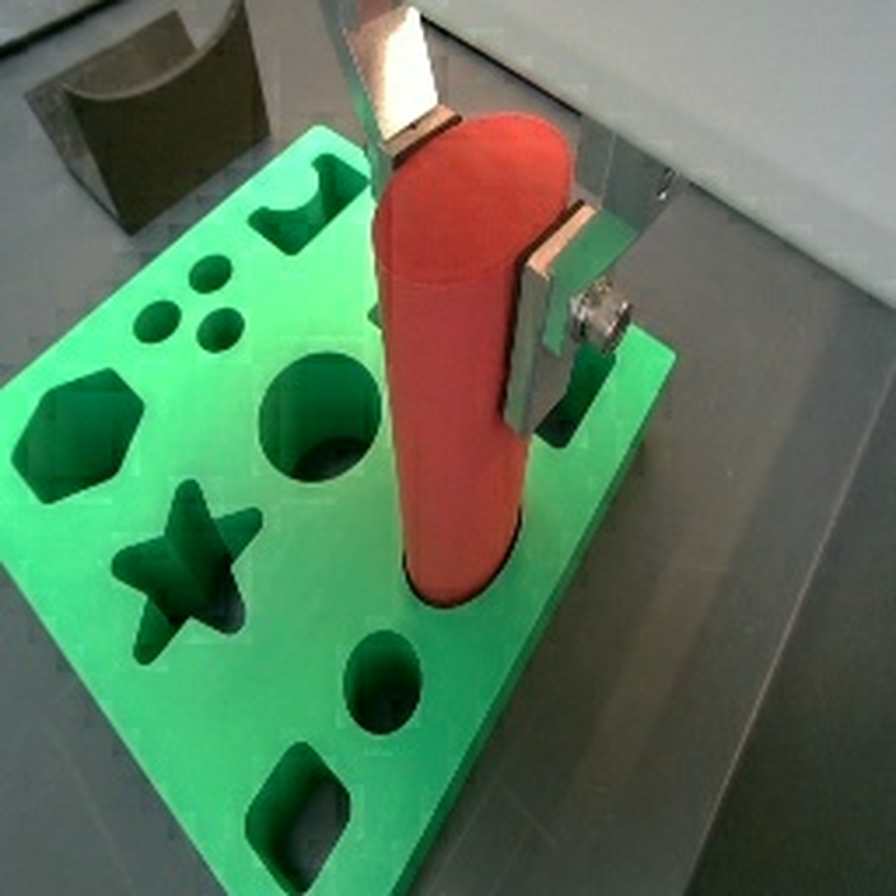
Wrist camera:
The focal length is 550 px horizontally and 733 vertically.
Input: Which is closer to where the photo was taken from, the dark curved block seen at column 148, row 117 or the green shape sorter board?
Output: The green shape sorter board
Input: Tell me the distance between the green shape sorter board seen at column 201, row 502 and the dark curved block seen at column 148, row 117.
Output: 0.219 m
